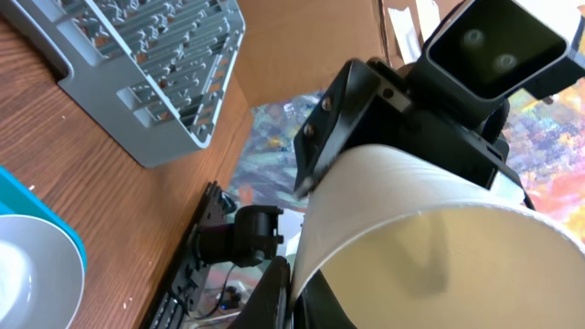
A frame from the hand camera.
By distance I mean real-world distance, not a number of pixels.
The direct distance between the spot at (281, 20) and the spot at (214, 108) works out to forty-two centimetres.
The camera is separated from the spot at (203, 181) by fifty-nine centimetres.
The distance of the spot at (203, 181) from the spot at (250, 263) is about twenty-three centimetres.
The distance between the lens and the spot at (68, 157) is thirty-four centimetres.
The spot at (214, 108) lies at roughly fifty centimetres from the camera.
